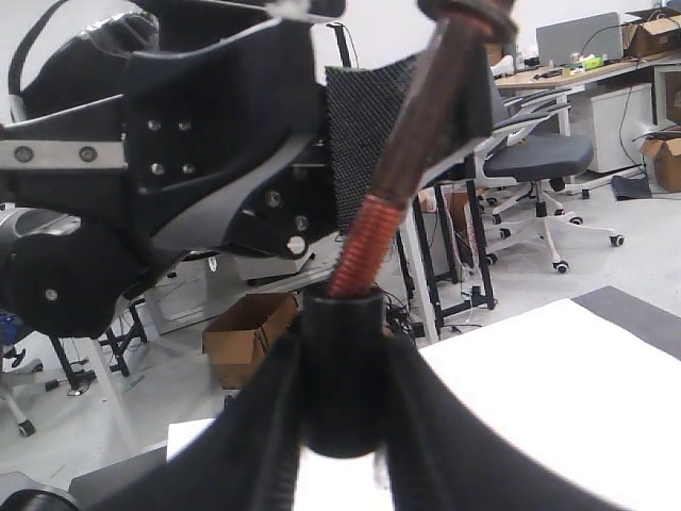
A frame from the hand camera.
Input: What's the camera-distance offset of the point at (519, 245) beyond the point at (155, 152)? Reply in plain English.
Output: 265.9 centimetres farther.
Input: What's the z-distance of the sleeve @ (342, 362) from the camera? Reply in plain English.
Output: 10.4 centimetres.
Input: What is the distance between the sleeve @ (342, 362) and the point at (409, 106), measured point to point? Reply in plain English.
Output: They're about 5.2 centimetres apart.
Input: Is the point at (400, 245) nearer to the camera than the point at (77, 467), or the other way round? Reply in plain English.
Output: Looks like the point at (77, 467).
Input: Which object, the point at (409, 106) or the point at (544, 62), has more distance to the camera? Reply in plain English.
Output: I think the point at (544, 62).
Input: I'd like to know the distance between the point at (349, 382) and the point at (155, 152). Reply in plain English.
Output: Roughly 9.1 centimetres in a straight line.
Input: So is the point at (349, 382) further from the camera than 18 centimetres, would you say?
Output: No
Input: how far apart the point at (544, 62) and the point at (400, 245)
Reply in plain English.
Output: 224.3 centimetres
